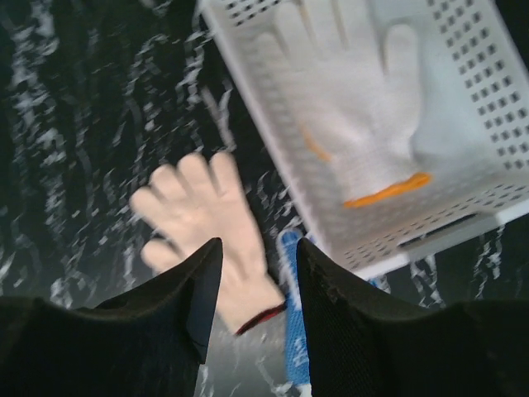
How big is the sideways gap from the hand to the white knit glove at (351, 91), and which way in mm?
Right: 95 millimetres.
Forward gap along the approach axis between gripper tips and the white knit glove at (351, 91) in mm?
235 millimetres.
